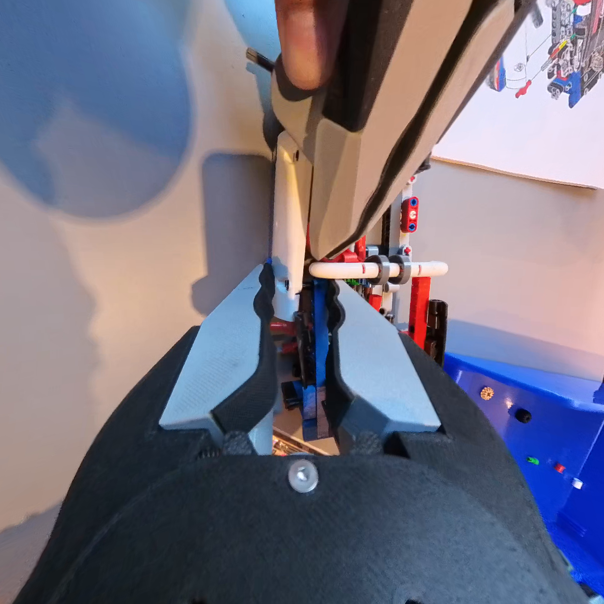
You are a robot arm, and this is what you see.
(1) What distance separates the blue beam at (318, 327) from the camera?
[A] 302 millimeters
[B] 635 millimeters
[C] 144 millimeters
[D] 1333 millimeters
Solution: [C] 144 millimeters
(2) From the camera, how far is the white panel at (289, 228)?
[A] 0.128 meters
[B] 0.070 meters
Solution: [A] 0.128 meters
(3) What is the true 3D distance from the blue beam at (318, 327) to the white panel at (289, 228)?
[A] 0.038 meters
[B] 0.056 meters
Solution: [B] 0.056 meters
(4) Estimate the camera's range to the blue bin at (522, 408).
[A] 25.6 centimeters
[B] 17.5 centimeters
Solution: [A] 25.6 centimeters
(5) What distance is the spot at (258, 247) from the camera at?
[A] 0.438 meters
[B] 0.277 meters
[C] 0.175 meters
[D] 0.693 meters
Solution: [C] 0.175 meters
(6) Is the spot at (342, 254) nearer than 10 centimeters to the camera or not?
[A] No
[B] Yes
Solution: [A] No
